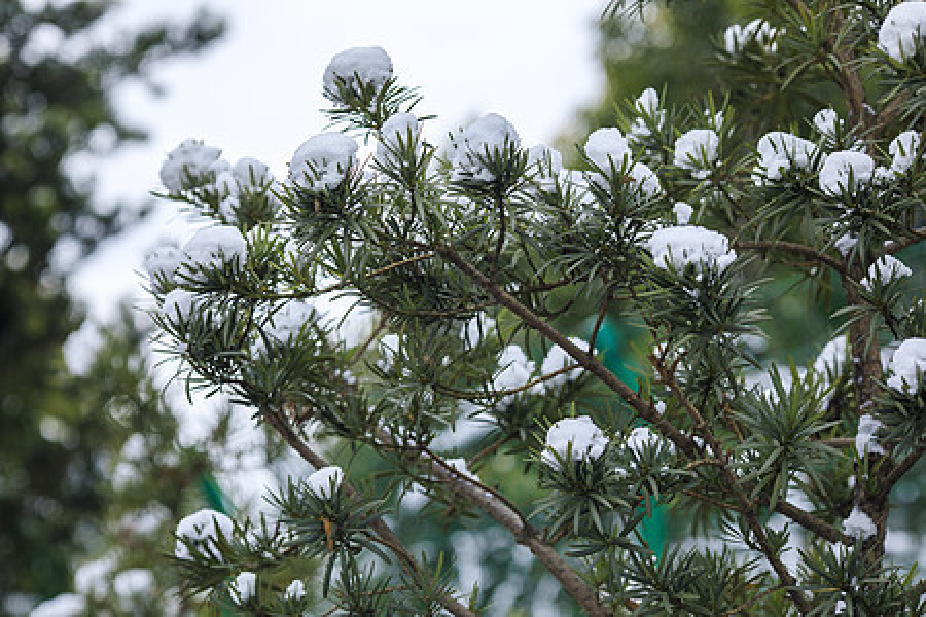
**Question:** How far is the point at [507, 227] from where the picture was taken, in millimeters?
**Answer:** 1476 mm.

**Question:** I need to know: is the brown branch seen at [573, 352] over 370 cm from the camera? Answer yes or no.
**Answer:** No.

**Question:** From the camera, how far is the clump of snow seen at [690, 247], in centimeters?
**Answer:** 138.5 cm.

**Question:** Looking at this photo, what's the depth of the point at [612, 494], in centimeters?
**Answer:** 144.3 cm.

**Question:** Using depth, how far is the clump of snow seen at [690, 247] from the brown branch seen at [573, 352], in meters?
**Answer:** 0.194 m.

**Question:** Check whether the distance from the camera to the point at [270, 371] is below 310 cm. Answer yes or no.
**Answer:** Yes.

